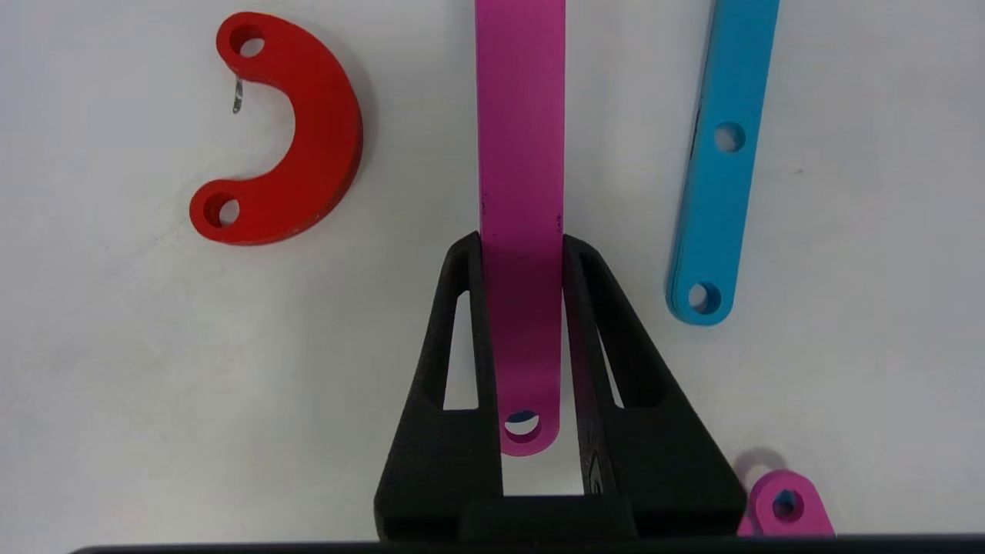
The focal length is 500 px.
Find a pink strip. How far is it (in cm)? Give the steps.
Position in the image: (521, 155)
Opposite edges: (480, 228), (562, 228)
Apparent span = 562 - 480 = 82 px
Actual span ~ 1.9 cm
Distance from the camera = focal length * actual span / apparent span = 500 * 1.9 / 82 = 11.6 cm
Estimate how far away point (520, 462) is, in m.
0.15
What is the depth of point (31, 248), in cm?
14.5
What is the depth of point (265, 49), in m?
0.15
